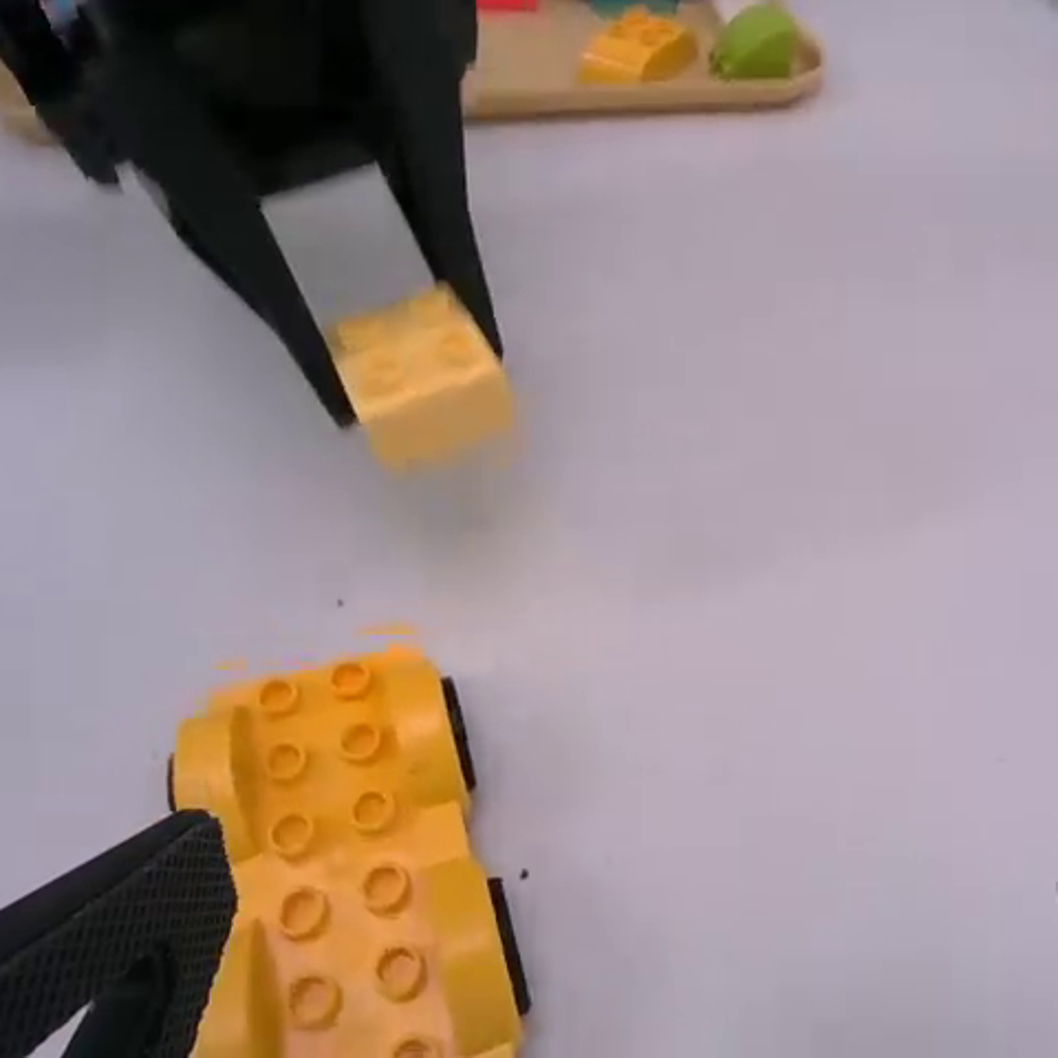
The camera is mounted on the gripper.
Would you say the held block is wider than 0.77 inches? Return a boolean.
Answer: True
